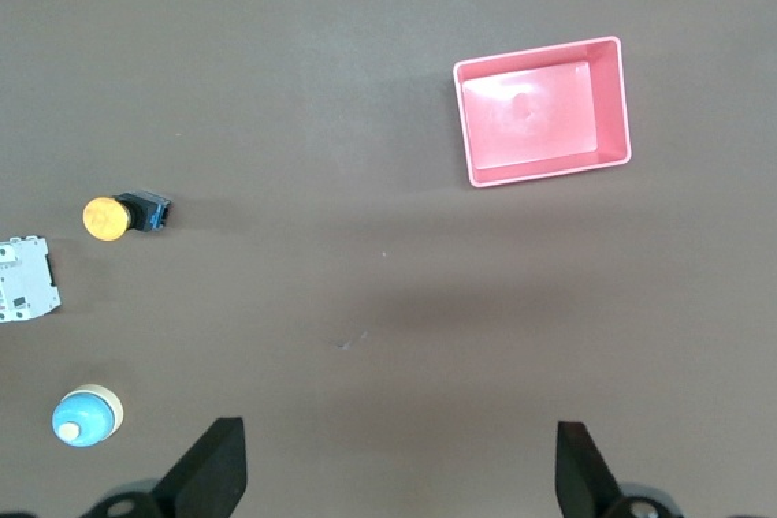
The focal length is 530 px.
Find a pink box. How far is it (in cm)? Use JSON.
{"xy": [542, 111], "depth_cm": 52.5}
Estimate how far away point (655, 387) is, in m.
0.59
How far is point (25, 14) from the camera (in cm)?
50.4
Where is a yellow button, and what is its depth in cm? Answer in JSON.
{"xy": [104, 216], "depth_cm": 46.7}
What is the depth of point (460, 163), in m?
0.54
